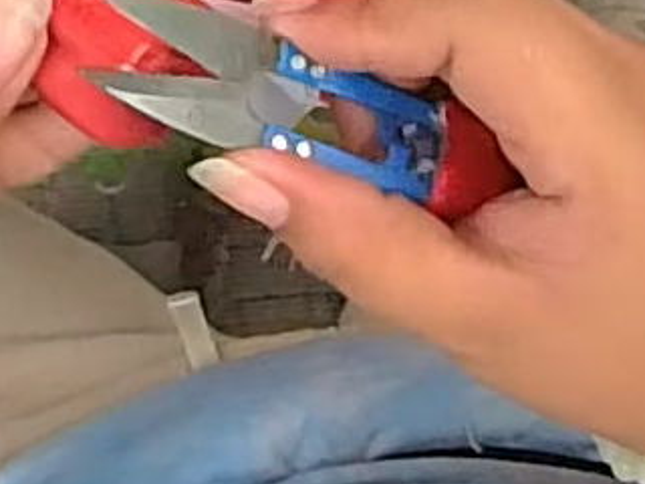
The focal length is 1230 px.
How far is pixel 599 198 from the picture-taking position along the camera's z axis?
219 mm

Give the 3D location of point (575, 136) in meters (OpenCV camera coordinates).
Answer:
(0.045, -0.019, 0.216)

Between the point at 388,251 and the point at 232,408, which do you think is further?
the point at 232,408

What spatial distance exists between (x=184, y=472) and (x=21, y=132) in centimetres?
18.3

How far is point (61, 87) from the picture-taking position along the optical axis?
0.730 ft

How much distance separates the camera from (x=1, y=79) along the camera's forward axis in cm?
21.2

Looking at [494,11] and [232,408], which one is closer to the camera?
[494,11]

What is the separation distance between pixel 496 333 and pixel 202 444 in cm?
18.1

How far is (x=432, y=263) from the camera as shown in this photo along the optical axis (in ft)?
0.76

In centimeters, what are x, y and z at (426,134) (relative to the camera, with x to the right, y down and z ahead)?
(2.1, -2.2, 24.8)

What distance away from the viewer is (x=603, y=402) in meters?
0.24

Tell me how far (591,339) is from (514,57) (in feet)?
0.19

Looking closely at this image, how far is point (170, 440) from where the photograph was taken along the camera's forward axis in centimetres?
40.1

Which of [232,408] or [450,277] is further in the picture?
[232,408]

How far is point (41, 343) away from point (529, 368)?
0.995ft

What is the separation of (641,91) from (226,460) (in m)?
0.21

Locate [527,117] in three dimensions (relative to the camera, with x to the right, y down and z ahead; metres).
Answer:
(0.036, -0.022, 0.216)

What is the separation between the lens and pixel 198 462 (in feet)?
1.29

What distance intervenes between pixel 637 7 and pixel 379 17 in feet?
1.50

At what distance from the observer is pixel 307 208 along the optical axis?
22.7cm

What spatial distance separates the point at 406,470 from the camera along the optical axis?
363mm
